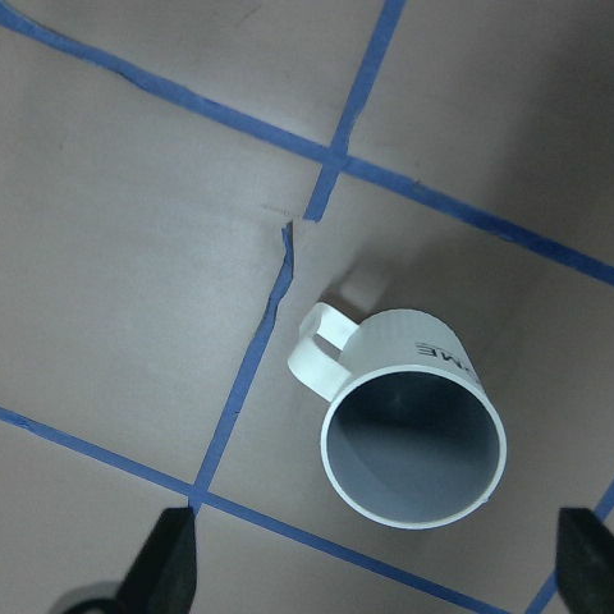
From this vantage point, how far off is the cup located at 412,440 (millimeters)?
349 millimeters
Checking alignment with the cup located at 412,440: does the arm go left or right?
right
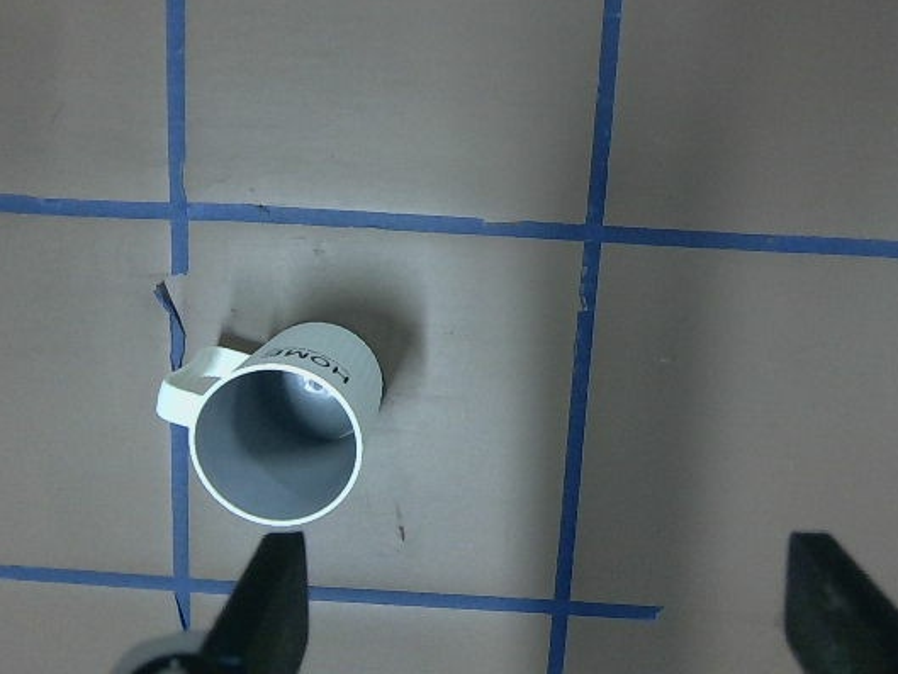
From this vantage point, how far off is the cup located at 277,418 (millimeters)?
468 millimeters
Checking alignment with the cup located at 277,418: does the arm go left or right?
left
